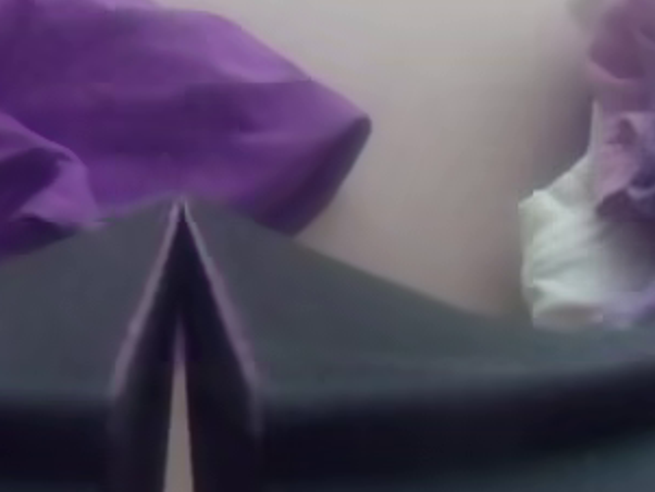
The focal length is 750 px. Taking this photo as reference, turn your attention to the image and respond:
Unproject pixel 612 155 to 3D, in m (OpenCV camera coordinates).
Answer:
(0.110, -0.028, 0.272)

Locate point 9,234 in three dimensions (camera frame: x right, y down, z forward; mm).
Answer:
(-111, -1, 249)

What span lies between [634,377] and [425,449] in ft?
0.045

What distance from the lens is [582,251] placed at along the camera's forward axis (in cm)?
27.7

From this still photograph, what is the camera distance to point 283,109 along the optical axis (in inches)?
10.97

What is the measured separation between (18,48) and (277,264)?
0.238m

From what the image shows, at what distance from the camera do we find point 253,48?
0.285m

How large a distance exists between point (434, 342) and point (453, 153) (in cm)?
29.1

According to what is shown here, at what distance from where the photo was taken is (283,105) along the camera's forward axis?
0.913ft

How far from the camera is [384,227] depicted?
32.6cm

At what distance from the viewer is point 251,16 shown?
344mm

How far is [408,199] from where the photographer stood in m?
0.330

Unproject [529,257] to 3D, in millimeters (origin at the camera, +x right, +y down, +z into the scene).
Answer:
(80, 8, 292)

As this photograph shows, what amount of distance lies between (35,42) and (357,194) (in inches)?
5.94

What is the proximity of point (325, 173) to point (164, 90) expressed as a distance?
7.0 cm

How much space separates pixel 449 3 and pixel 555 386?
0.340m

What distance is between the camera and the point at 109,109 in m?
0.274

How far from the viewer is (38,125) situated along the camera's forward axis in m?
0.270
